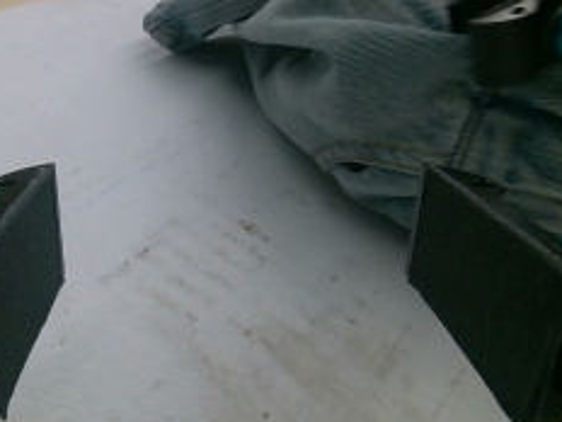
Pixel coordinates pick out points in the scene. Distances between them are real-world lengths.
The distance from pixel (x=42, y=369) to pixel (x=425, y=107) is 0.163 metres.
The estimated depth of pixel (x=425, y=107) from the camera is 0.200 metres.
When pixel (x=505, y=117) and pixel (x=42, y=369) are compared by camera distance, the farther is pixel (x=505, y=117).
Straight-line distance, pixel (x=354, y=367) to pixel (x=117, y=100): 0.193 metres.
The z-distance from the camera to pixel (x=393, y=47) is 0.195 metres.
